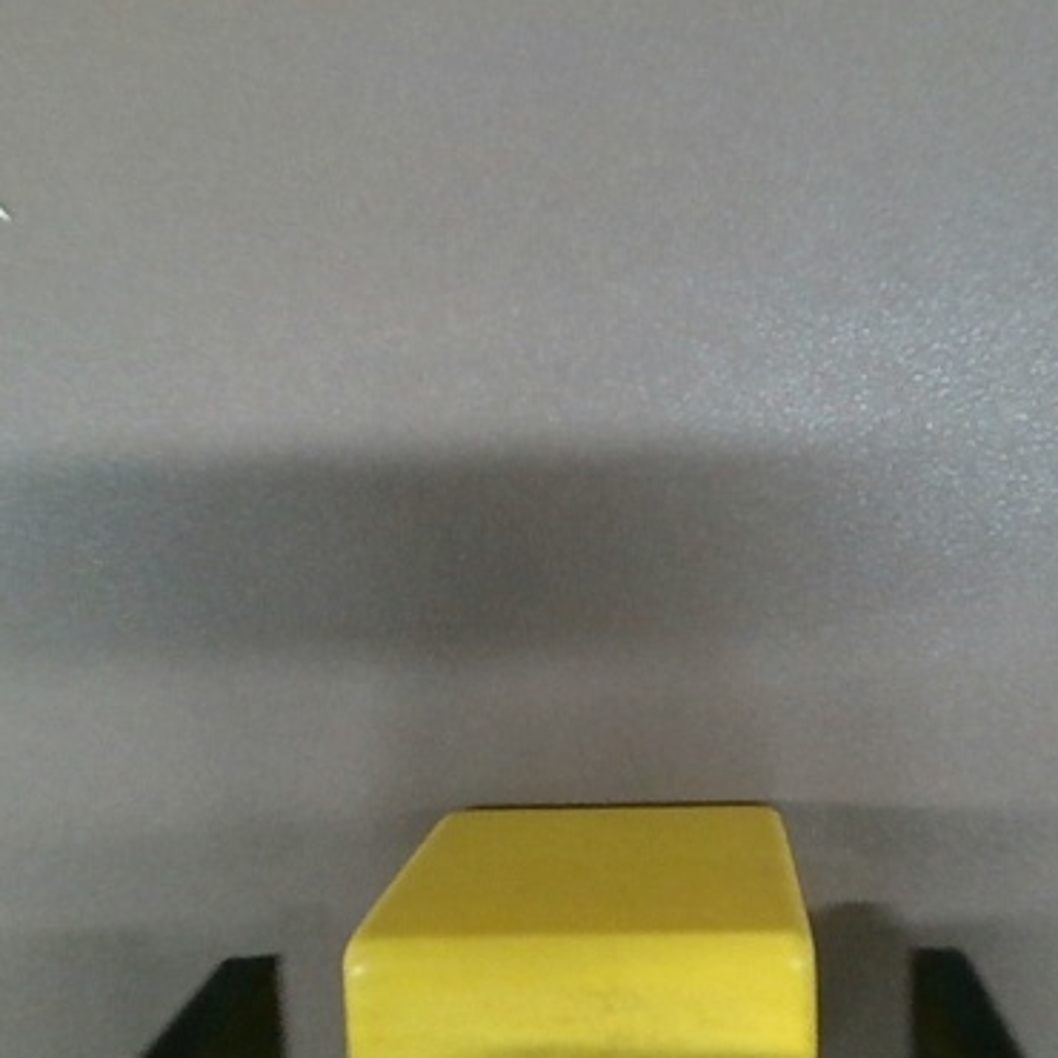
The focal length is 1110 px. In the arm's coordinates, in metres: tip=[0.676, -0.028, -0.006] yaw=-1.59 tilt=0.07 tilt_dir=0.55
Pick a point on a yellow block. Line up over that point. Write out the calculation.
Yellow block: at (584, 982)
Spot straight below the gripper: (597, 976)
Offset right in the picture: about 0.003 m
Offset up in the picture: about 0.019 m
Picture right, in the arm's axes = (cos(yaw), sin(yaw)) = (cos(-1.59), sin(-1.59)) = (-0.019, -1.000)
Picture up, in the arm's axes = (-sin(yaw), cos(yaw)) = (1.000, -0.019)
Move = offset right * picture right + offset up * picture up = 0.003 * (-0.019, -1.000) + 0.019 * (1.000, -0.019) = (0.019, -0.003) m
New position = tip + move = (0.676, -0.028) + (0.019, -0.003) = (0.695, -0.031) m
Distance to move = sqrt(0.019^2 + (-0.003)^2) = 0.019 m
Lined up before the move (within 0.02 m)? 0.019 < 0.02, so yes
